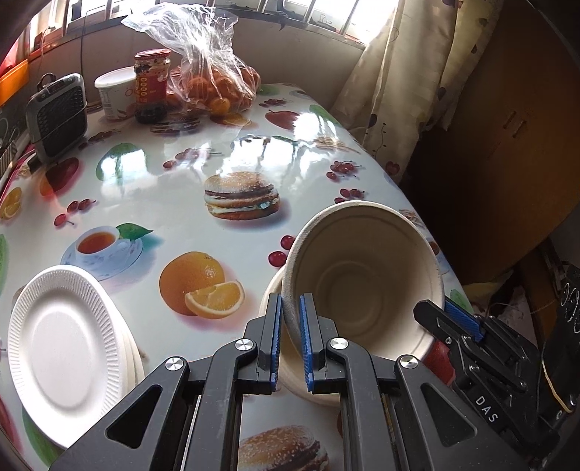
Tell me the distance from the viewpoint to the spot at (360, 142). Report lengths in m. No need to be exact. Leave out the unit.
0.70
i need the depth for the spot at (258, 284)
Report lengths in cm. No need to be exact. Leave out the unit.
22
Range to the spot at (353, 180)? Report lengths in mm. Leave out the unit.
360
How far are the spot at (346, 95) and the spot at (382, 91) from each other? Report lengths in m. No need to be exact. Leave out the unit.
0.22
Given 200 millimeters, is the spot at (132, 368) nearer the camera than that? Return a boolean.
True
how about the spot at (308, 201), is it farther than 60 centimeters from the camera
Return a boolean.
False
